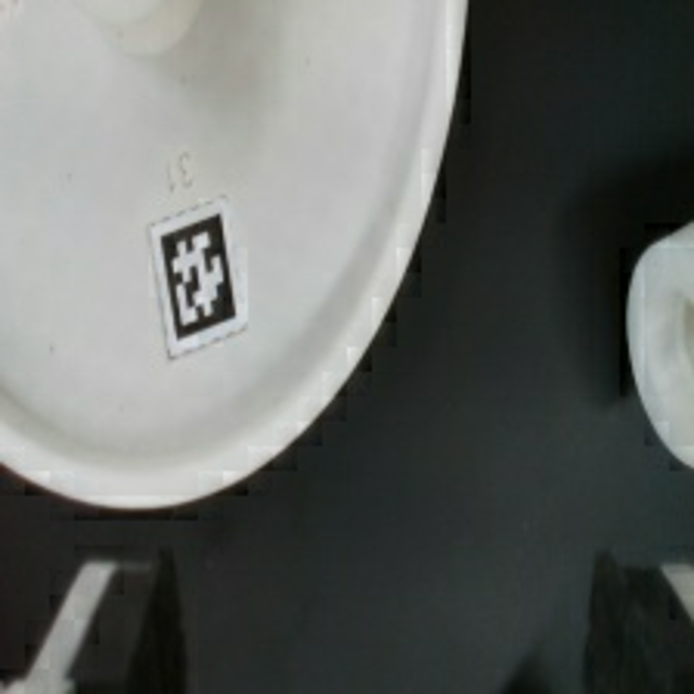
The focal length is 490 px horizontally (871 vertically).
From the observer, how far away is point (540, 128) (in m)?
0.173

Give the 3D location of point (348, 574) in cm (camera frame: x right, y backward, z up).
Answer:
(-0.1, -17.7, -4.7)

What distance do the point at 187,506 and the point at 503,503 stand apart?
113 millimetres

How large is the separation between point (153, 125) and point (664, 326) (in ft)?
0.566

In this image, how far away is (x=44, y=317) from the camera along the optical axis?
0.509 ft

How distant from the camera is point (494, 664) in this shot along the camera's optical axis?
18.4 cm

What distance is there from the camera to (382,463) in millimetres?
175

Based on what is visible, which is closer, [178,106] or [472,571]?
[178,106]

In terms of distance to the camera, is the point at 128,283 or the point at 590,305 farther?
the point at 590,305

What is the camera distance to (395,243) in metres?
0.164

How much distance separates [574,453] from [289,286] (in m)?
0.110

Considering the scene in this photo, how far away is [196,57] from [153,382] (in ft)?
0.198

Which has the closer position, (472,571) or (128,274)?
(128,274)

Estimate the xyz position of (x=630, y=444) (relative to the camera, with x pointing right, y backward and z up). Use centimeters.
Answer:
(10.4, -18.4, -2.2)

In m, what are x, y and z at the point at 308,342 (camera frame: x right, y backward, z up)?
(-0.015, -0.164, 0.000)

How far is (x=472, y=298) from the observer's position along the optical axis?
17.5 cm

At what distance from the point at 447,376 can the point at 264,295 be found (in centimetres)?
6.7

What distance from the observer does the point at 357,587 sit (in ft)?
0.581

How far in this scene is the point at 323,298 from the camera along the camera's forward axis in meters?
0.164

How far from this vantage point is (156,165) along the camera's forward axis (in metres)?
0.157

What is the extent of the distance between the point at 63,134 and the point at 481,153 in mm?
137
